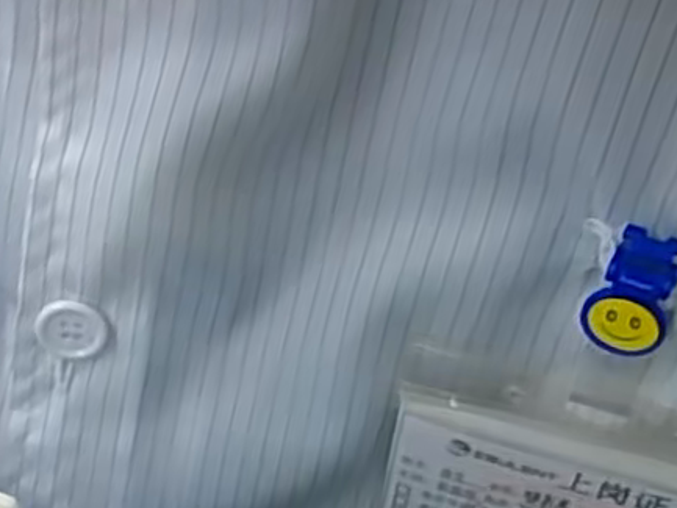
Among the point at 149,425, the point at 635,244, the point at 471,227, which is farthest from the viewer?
the point at 149,425

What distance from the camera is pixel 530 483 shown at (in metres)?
0.28

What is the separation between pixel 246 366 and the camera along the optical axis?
0.933 feet

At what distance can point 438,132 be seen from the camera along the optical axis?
9.77 inches

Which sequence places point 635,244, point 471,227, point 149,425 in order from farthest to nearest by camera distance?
point 149,425 > point 471,227 > point 635,244

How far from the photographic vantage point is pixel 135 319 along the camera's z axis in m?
0.28

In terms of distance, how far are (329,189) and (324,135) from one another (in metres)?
0.01

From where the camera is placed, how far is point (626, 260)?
0.23 meters

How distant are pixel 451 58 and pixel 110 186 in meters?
0.09

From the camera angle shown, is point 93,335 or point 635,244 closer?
point 635,244

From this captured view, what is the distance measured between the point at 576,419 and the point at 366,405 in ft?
0.18

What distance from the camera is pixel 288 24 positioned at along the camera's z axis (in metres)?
0.22

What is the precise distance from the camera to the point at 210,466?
11.37 inches

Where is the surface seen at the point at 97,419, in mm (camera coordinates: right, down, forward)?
(-70, 48, 286)

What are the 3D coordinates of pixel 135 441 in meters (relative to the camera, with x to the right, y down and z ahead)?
(-0.059, 0.055, 0.288)

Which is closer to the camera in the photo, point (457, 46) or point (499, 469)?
point (457, 46)

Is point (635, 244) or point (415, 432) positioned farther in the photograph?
point (415, 432)

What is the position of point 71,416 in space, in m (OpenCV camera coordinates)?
(-0.078, 0.047, 0.285)

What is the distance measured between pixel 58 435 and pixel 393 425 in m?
0.10

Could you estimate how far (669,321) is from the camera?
0.24 metres

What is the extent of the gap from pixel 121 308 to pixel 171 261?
0.071 feet

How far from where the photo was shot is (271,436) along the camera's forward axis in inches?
11.28

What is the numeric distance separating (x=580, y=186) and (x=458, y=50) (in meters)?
0.04
